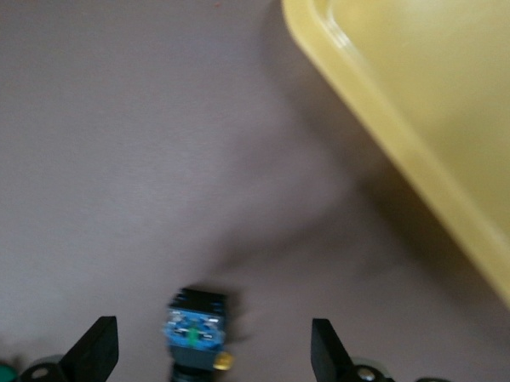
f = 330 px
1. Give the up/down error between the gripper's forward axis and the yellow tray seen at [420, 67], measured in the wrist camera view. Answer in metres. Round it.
0.13 up
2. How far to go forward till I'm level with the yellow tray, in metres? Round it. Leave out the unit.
0.03
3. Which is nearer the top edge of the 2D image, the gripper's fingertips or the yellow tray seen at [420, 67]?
the yellow tray seen at [420, 67]
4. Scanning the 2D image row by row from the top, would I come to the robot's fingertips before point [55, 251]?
no
